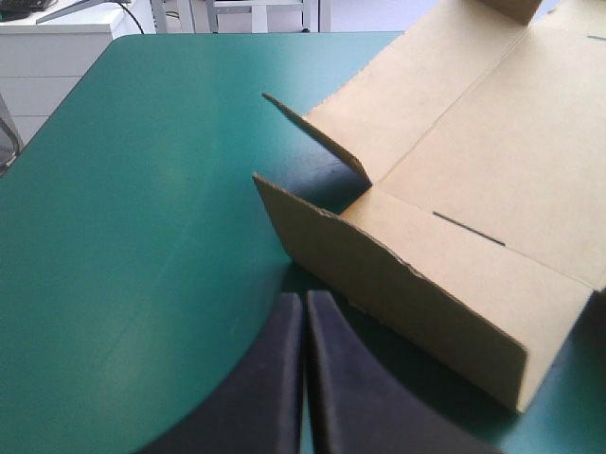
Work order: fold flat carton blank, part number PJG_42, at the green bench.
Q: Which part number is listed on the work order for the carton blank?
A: The part number listed is PJG_42.
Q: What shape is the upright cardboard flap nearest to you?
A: It is a long, narrow strip, roughly rectangular with slightly rounded corners.
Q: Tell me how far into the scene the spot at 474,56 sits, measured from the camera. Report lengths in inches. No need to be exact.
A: 16
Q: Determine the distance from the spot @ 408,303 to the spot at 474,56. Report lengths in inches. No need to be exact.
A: 10
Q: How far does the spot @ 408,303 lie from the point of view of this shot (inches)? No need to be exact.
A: 11
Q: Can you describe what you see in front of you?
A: A partly folded piece of brown cardboard lies on a dark green tabletop, with some of its flaps standing up. A dark, blurry, narrow object pokes in from the bottom edge, likely part of your gripper. White furniture or equipment is partly visible in the background.
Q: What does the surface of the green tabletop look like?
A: It is plain and smooth, with a soft sheen where it catches the light.
